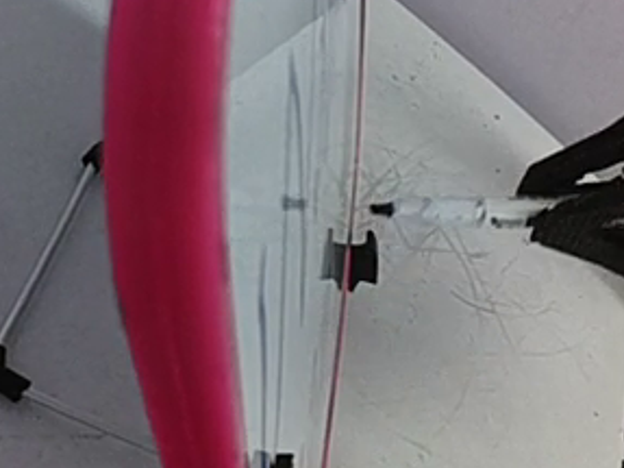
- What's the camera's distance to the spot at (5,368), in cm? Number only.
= 27.5
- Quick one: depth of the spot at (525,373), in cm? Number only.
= 47.6
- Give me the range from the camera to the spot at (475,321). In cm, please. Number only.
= 47.9
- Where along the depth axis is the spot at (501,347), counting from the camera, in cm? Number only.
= 47.7
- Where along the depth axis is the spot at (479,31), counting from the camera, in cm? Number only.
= 76.8
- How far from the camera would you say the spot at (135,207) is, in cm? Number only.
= 4.4
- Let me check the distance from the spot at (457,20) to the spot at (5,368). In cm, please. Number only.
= 63.6
